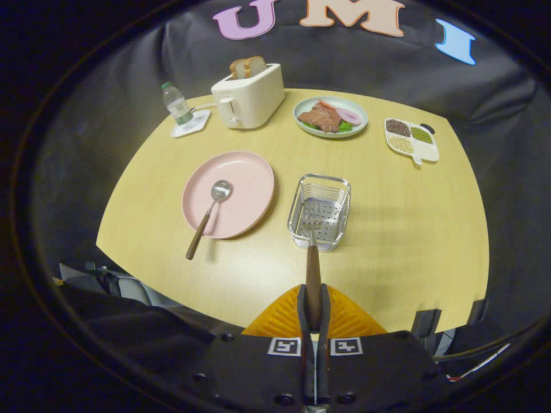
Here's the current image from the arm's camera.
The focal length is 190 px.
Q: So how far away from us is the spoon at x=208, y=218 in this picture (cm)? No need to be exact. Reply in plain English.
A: The spoon at x=208, y=218 sits about 35 centimeters away.
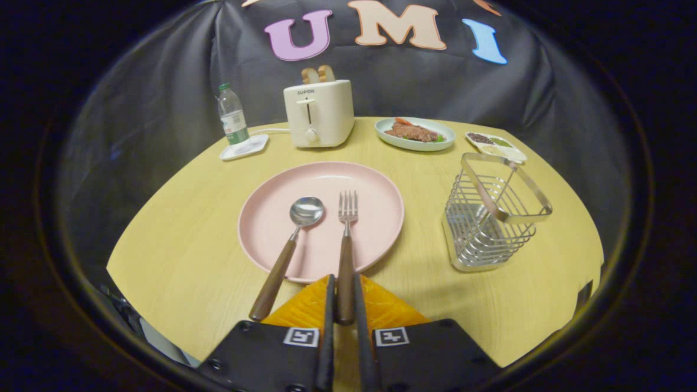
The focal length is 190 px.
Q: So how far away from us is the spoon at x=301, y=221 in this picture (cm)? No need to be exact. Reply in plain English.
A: The spoon at x=301, y=221 sits about 24 centimeters away.
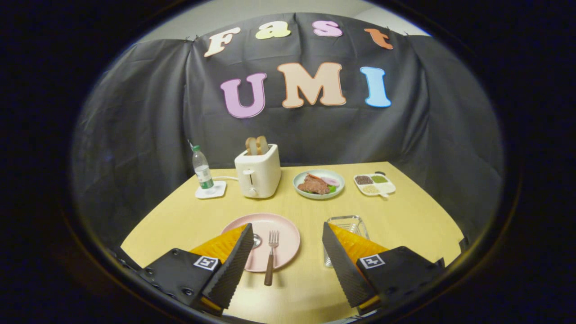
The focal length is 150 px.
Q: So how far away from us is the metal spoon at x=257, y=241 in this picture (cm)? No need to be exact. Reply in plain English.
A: The metal spoon at x=257, y=241 sits about 31 centimeters away.
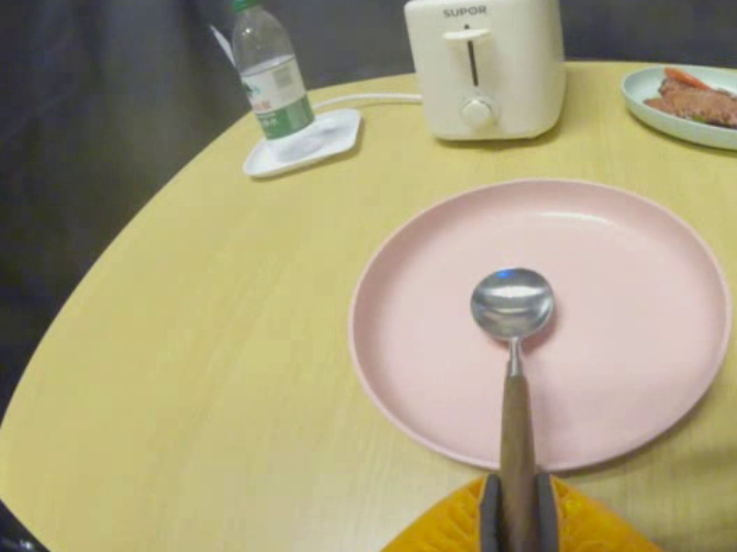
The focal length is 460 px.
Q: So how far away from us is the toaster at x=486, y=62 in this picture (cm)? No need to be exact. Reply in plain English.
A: The toaster at x=486, y=62 sits about 33 centimeters away.
